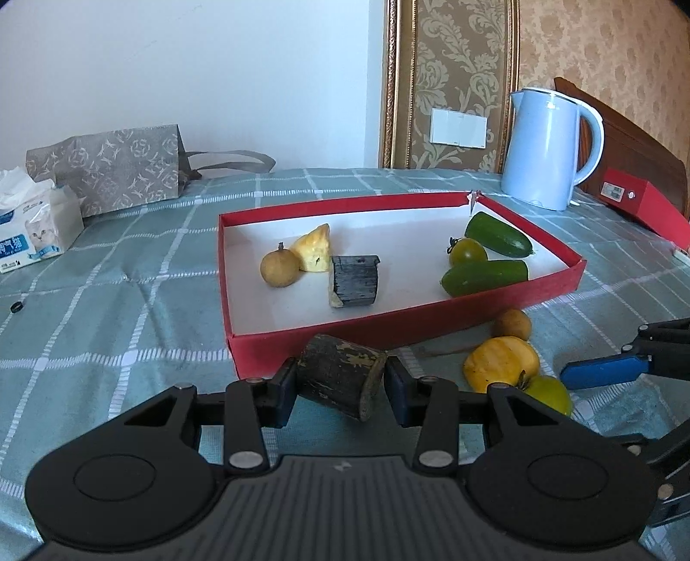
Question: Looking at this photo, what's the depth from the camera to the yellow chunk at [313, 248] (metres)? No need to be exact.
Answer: 0.26 metres.

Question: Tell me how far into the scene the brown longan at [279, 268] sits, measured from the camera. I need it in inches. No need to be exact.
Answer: 9 inches.

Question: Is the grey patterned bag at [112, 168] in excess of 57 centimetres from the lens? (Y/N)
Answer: N.

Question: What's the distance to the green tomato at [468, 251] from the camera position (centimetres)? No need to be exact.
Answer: 26 centimetres.

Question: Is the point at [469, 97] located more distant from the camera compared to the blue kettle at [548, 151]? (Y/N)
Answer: Y.

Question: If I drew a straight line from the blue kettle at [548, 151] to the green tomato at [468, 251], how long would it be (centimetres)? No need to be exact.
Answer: 42 centimetres.

